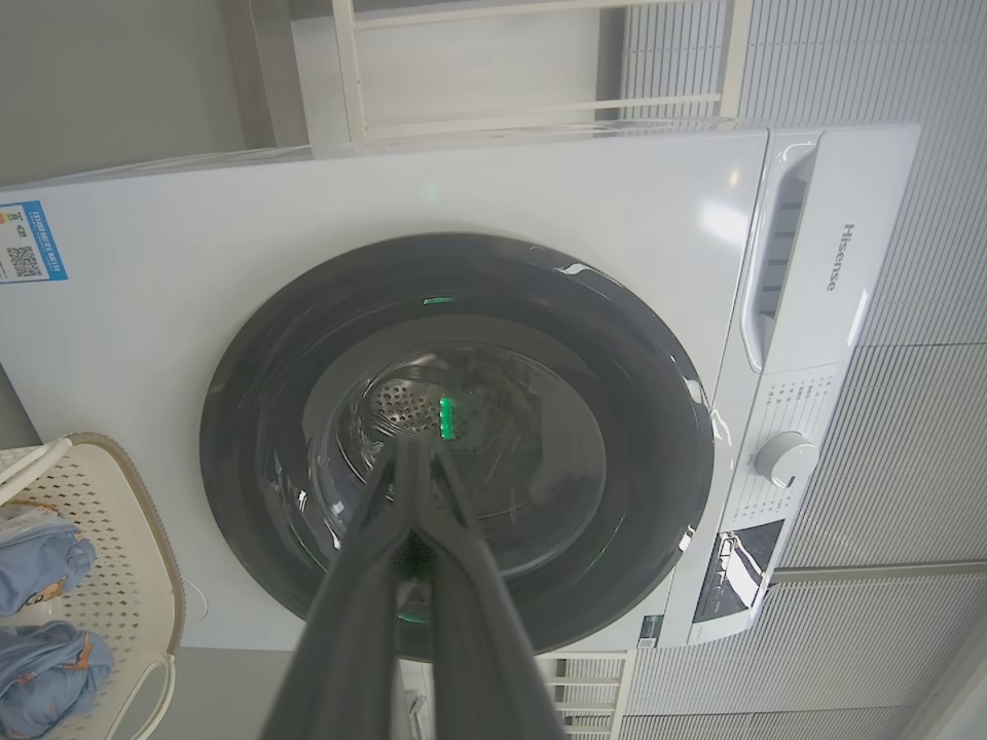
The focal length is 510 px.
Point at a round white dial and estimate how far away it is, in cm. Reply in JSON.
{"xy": [786, 456], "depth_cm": 49.1}
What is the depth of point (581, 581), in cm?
54.9
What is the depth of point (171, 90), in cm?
85.4
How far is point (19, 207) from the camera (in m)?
0.413
